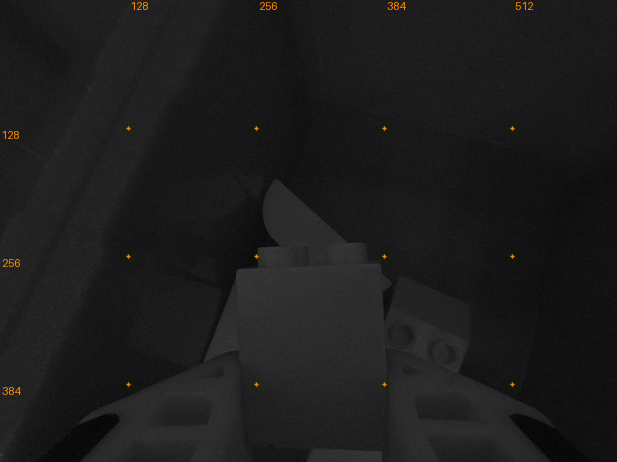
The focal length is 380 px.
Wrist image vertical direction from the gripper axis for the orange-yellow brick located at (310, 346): up
